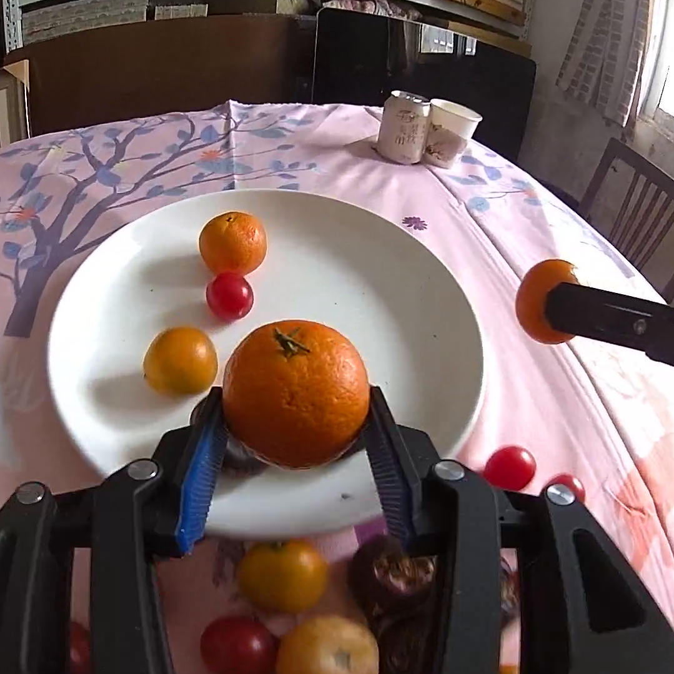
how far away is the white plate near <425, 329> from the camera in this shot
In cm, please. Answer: 24.4 cm.
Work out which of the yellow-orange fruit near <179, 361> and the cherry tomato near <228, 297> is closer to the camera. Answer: The yellow-orange fruit.
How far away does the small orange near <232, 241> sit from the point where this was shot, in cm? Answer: 24.6 cm.
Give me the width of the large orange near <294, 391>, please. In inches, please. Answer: 1.7 in.
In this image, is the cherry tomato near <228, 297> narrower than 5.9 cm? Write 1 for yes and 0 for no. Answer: 1
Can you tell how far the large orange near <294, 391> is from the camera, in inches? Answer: 3.9 in.
